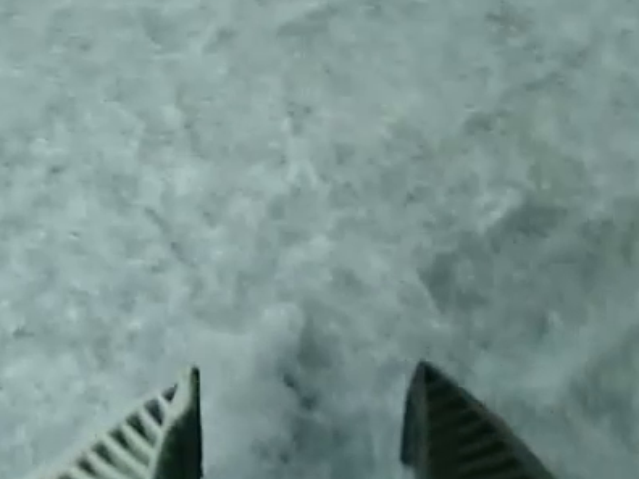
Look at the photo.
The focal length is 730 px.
Estimate, in the real 3D scene, the distance from pixel <522, 189> to pixel <546, 249>. Use inches. Return JSON.
Answer: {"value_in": 0.7}
Pixel <473, 150> and pixel <5, 131>: distance, in inches? Return JSON.
Answer: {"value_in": 5.1}
the depth at pixel <623, 410>, in inches? Return JSON.
Answer: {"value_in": 6.6}
How far away does pixel <460, 21> sit from the point where this was shot, in inches? Return JSON.
Answer: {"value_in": 8.3}
What's the depth to pixel <5, 131>, in inches? Return JSON.
Answer: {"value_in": 8.1}
